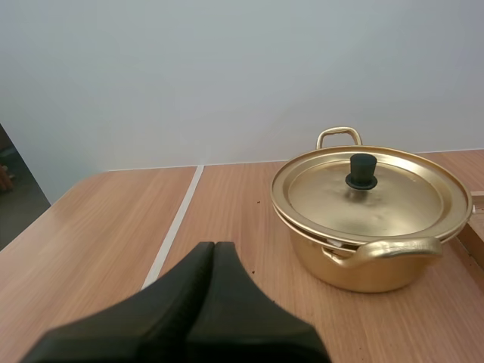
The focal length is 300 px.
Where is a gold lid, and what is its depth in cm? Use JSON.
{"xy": [417, 200], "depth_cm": 25.0}
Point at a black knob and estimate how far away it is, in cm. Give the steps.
Location: (361, 179)
Edge pixels: (361, 153), (361, 189)
Apparent span = 189 - 153 = 36 px
Actual span ~ 3.2 cm
Depth = focal length * actual span / apparent span = 300 * 3.2 / 36 = 26.7 cm
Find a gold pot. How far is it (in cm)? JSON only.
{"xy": [370, 213], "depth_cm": 23.7}
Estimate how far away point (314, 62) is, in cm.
41.0
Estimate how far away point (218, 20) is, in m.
0.393
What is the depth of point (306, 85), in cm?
42.8
